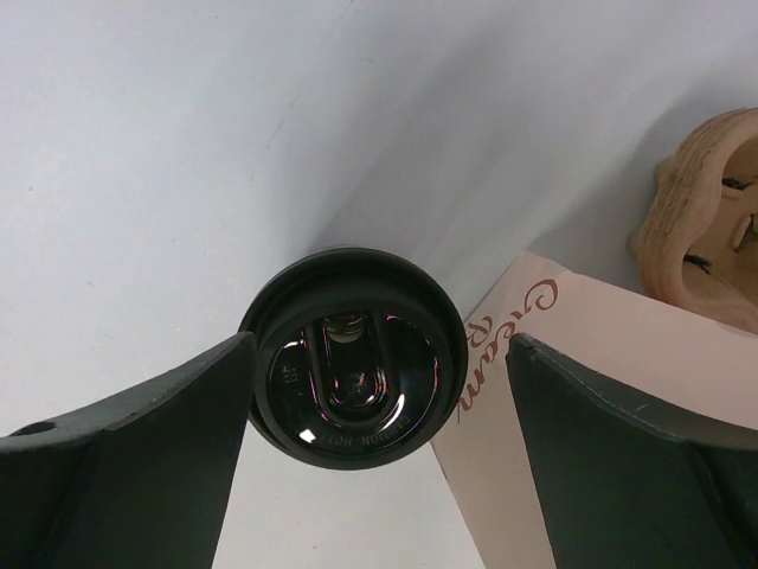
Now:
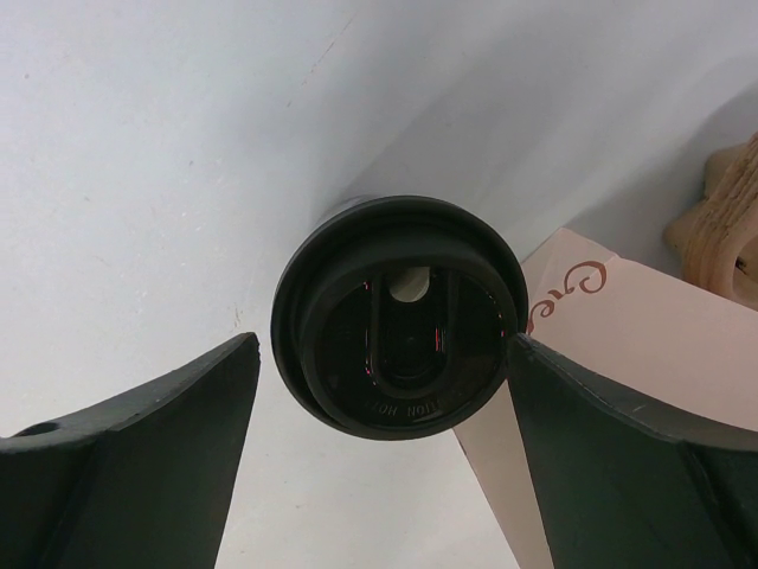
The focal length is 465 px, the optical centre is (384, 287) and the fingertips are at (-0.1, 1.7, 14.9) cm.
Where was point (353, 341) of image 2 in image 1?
[300, 381]
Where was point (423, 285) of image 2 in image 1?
[356, 327]
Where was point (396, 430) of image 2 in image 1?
[352, 459]
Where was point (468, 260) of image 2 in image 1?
[390, 301]
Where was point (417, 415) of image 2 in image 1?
[372, 444]
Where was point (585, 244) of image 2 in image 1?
[542, 264]
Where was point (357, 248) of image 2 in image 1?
[292, 303]
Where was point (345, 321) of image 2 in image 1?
[291, 368]
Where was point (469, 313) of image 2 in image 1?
[404, 346]
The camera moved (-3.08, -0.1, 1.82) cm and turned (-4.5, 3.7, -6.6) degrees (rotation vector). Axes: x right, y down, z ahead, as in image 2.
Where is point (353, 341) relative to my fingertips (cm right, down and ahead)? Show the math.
Match in image 1: (300, 381)
Lens distortion: small
With the camera's turn undone = (300, 381) rotated by (4.5, -3.7, 6.6) degrees = (262, 333)
Shift in x = 262 − 353 = -91 px
Pixels from centre = 262 − 384 = -122 px
Depth = (focal length × move right − pixels from centre × move ahead) ÷ shift = (465 × (-3.08) − (-122) × 1.82) ÷ (-91) = (-1432.2 − (-222.04)) ÷ (-91) = -1210.16 ÷ (-91) = 13.3 cm
Right of the camera = (x − centre x) × depth ÷ focal length = (353 − 384) × 13.3 ÷ 465 = -0.9 cm
Down from the camera = (y − centre y) × depth ÷ focal length = (341 − 287) × 13.3 ÷ 465 = 1.5 cm
From the fingertips = (right, down, depth) − fingertips = (-0.9, 1.5, 13.3) − (-0.1, 1.7, 14.9) = (-0.8, -0.2, -1.6) cm
Is that point where the fingertips would close? maybe
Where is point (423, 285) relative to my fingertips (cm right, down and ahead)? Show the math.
Match in image 1: (356, 327)
Lens distortion: small
With the camera's turn undone = (356, 327) rotated by (4.5, -3.7, 6.6) degrees = (324, 285)
Shift in x = 324 − 423 = -99 px
Pixels from centre = 324 − 384 = -60 px
Depth = (focal length × move right − pixels from centre × move ahead) ÷ shift = (465 × (-3.08) − (-60) × 1.82) ÷ (-99) = (-1432.2 − (-109.2)) ÷ (-99) = -1323 ÷ (-99) = 13.4 cm
Right of the camera = (x − centre x) × depth ÷ focal length = (423 − 384) × 13.4 ÷ 465 = 1.1 cm
Down from the camera = (y − centre y) × depth ÷ focal length = (285 − 287) × 13.4 ÷ 465 = -0.1 cm
From the fingertips = (right, down, depth) − fingertips = (1.1, -0.1, 13.4) − (-0.1, 1.7, 14.9) = (1.2, -1.8, -1.5) cm
Is that point where the fingertips would close? no
